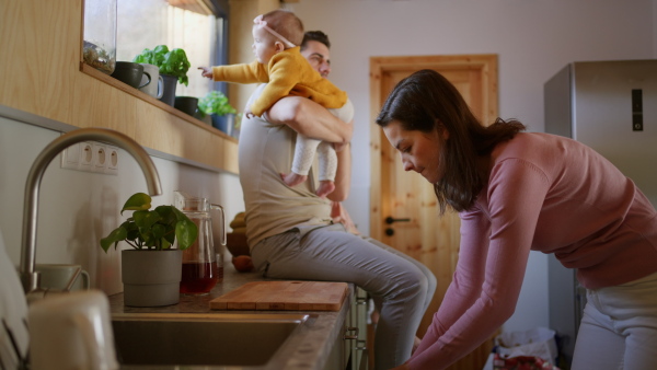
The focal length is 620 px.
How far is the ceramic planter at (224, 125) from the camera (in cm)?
255.5
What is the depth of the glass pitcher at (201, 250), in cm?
146.5
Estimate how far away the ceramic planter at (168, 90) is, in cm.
190.6
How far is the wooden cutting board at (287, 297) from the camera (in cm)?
128.8
